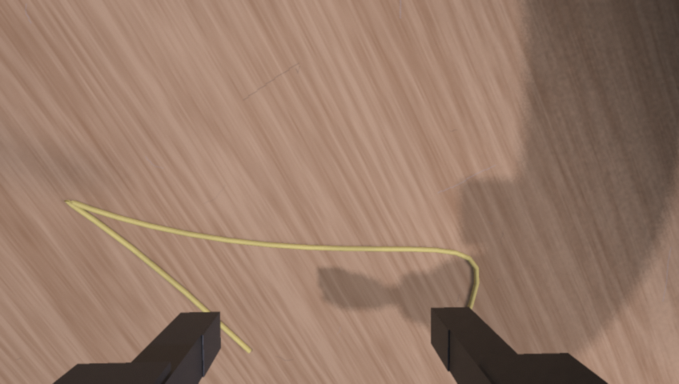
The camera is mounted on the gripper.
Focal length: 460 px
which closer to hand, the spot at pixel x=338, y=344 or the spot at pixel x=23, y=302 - the spot at pixel x=338, y=344
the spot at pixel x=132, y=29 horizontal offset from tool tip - left by 12 centimetres
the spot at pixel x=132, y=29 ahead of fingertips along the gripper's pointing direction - 13 centimetres
